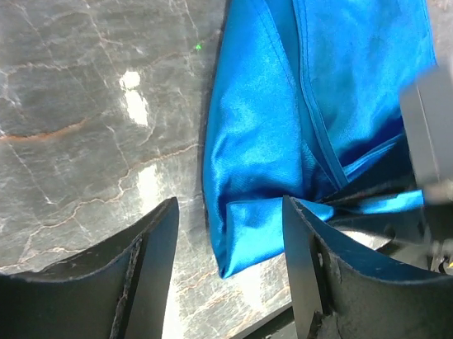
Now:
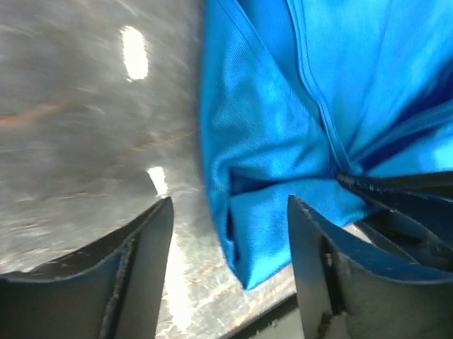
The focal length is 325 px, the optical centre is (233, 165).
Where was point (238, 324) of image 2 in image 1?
[232, 335]
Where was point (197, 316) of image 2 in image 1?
[194, 323]
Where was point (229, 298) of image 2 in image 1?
[223, 307]
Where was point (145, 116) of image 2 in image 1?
[148, 135]
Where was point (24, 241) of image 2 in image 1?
[45, 240]
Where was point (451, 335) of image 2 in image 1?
on the gripper
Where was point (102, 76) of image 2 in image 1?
[115, 101]
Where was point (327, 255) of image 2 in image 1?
on the gripper
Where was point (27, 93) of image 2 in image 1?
[56, 115]
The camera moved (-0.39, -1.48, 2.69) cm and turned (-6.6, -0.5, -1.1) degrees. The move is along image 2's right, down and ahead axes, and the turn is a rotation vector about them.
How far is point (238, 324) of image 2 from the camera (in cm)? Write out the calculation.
In image 1: (232, 335)
Lens distortion: small
Without the rotation = (232, 335) rotated by (6.6, 0.5, 1.1) degrees = (232, 290)
Disparity in y = 290 − 324 = -34 px
Pixels from centre = 290 − 165 = 125 px
Depth = (focal length × move down − pixels from centre × move ahead) ÷ disparity = (325 × (-1.48) − 125 × 2.69) ÷ (-34) = (-481 − 336.25) ÷ (-34) = -817.25 ÷ (-34) = 24.0 cm
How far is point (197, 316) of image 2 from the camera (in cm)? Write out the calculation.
In image 1: (194, 323)
Lens distortion: small
Without the rotation = (194, 323) rotated by (6.6, 0.5, 1.1) degrees = (196, 278)
Disparity in y = 278 − 316 = -38 px
Pixels from centre = 278 − 165 = 113 px
Depth = (focal length × move down − pixels from centre × move ahead) ÷ disparity = (325 × (-1.48) − 113 × 2.69) ÷ (-38) = (-481 − 303.97) ÷ (-38) = -784.97 ÷ (-38) = 20.7 cm
